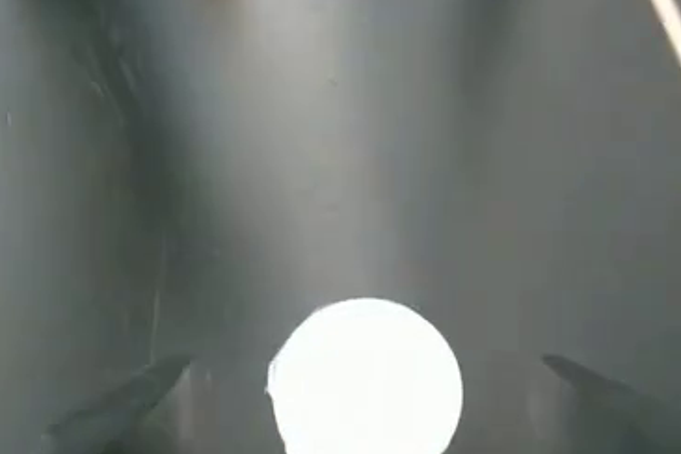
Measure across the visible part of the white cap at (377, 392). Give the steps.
Real size ≈ 4.6 cm
Edge pixels: (277, 421), (458, 370)
Size in the image = √((458 − 277)² + (421 − 370)²) = 188 px
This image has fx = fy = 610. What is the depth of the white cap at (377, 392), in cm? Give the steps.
Depth = focal length × real size / size in the image = 610 × 4.6 / 188 = 14.9 cm
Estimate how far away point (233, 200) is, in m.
0.241
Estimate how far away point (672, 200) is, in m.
0.227
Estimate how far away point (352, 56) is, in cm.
26.3
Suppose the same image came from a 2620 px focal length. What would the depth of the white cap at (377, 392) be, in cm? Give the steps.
Depth = focal length × real size / size in the image = 2620 × 4.6 / 188 = 64.1 cm
